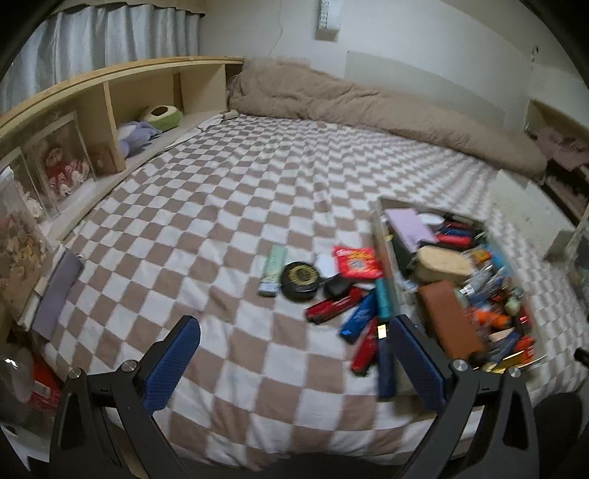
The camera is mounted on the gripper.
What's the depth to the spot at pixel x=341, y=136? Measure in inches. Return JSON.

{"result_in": 30}

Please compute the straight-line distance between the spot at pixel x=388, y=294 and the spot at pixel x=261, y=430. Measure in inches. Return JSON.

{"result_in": 8}

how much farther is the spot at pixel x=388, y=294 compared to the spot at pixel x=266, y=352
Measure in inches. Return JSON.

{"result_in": 2}

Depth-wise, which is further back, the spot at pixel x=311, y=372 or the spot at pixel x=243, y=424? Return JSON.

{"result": "spot at pixel x=311, y=372"}

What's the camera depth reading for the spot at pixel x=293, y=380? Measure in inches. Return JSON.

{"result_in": 8}

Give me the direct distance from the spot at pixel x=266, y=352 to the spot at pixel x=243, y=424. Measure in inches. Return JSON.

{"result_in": 3}

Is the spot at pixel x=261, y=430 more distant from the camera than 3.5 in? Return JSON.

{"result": true}

